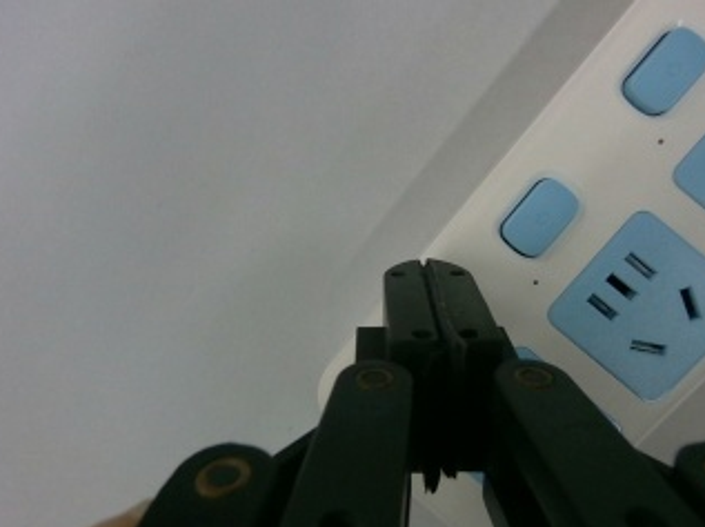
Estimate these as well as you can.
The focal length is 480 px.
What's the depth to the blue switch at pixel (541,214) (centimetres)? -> I'd estimate 11.3 cm.
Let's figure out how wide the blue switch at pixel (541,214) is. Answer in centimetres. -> Looks like 1.2 cm.
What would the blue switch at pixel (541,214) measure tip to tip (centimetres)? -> About 1.8 cm, I think.
